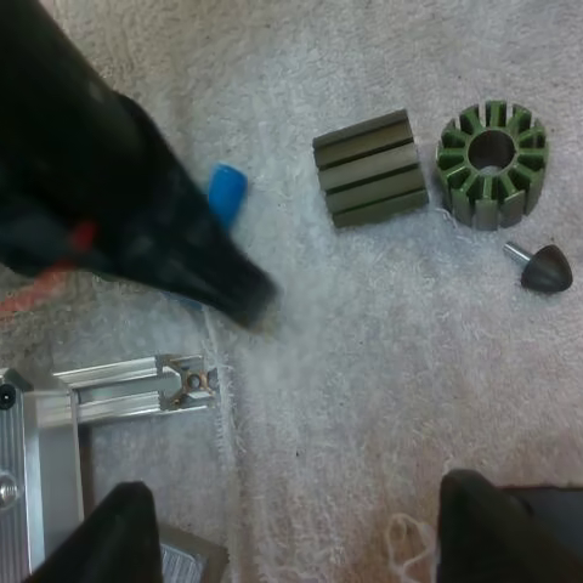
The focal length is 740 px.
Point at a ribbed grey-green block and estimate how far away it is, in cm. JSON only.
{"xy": [372, 168], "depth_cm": 29.4}
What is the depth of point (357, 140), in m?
0.298
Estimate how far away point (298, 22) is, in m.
0.355
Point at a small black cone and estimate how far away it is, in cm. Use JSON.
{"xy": [542, 267], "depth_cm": 29.0}
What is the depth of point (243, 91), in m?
0.357
